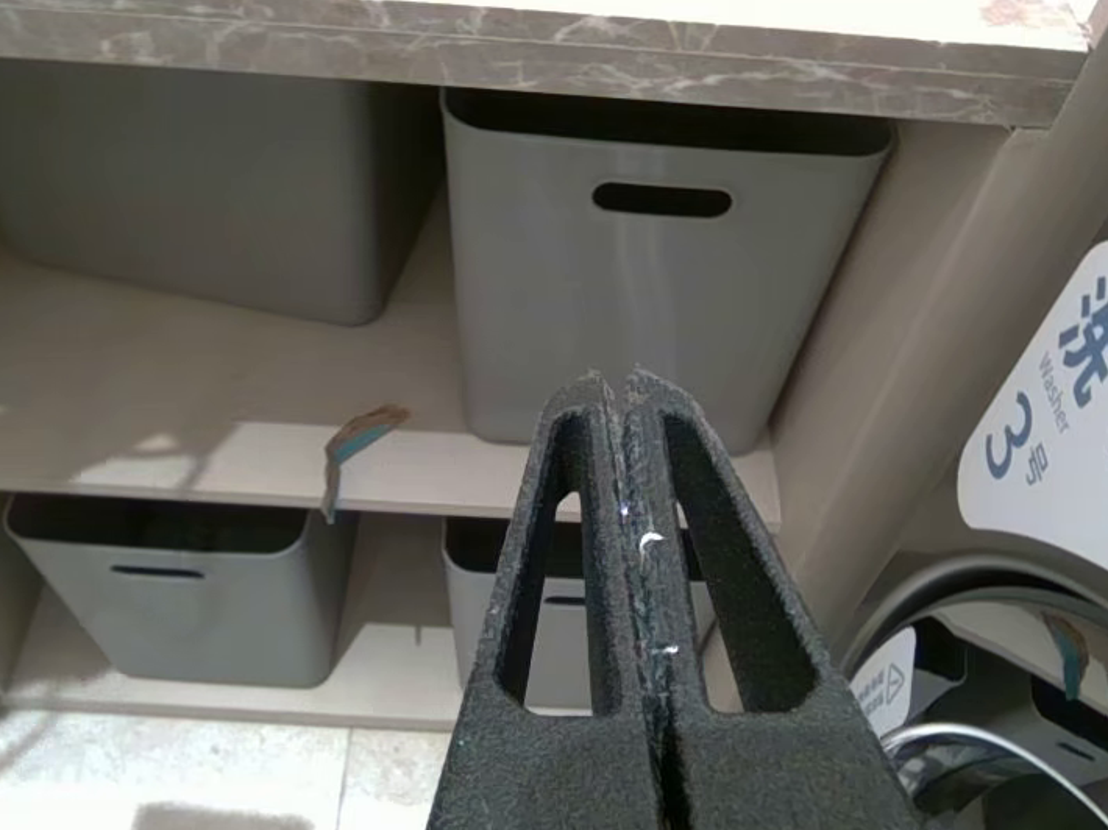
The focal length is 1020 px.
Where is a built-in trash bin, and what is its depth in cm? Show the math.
Position in the image: (651, 216)
Endpoints: (455, 263), (824, 286)
Apparent size = √((824 - 455)² + (286 - 263)²) = 370 px
True size ≈ 23.0 cm
Depth = focal length · true size / apparent size = 1020 · 23.0 / 370 = 63.4 cm
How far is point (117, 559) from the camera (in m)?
0.861
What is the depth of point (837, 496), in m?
0.649
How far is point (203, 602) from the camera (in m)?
0.926
